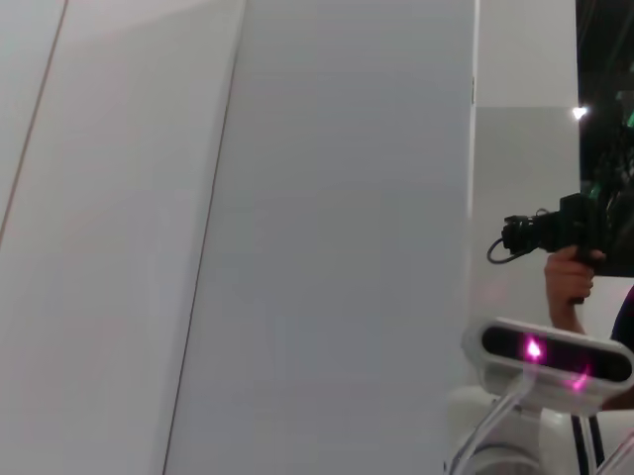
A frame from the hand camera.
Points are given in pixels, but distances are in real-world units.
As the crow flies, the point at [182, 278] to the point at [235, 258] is 8.4 centimetres.
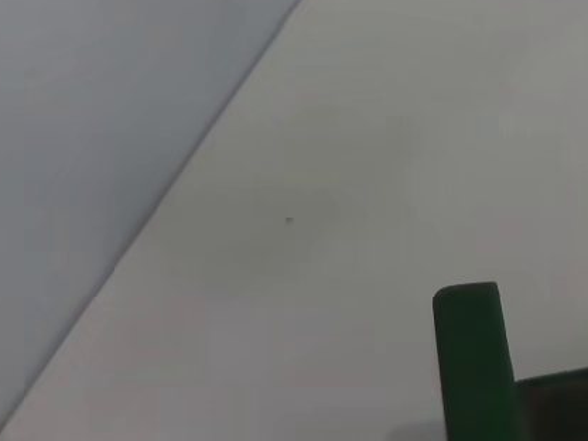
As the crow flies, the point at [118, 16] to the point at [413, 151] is 14.3 centimetres.
